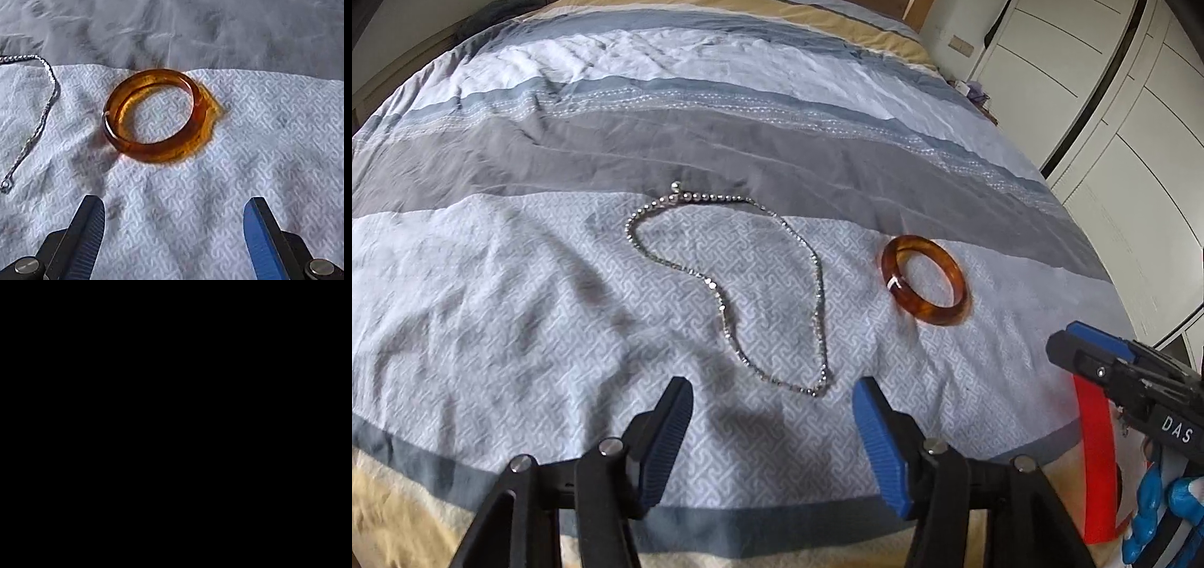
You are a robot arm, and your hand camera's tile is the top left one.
the spot at pixel (135, 178) z distance from camera - 21.1 centimeters
the spot at pixel (46, 54) distance from lens - 29.0 centimeters
Distance (the spot at pixel (188, 164), the spot at pixel (152, 266)) - 6.8 centimeters
camera range to the spot at pixel (185, 144) - 21.5 centimeters
